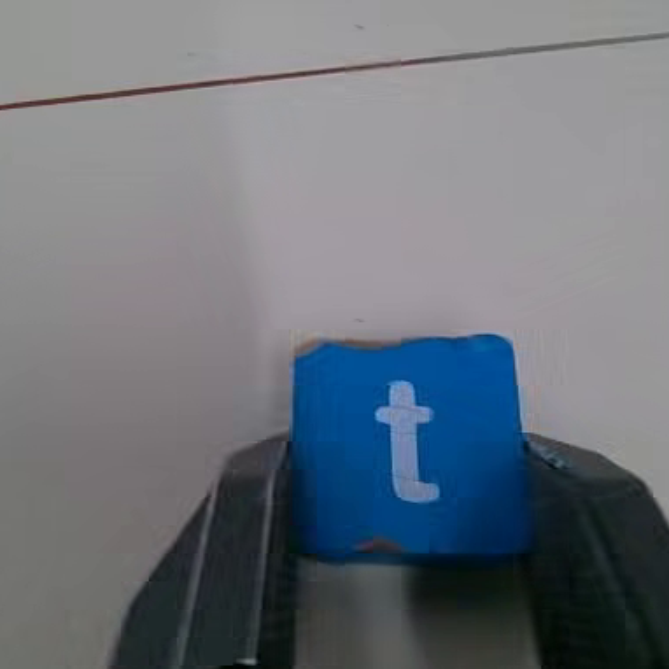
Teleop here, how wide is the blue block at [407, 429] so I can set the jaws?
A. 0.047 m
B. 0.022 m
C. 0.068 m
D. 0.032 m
D
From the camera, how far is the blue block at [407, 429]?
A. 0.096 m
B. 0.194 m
A
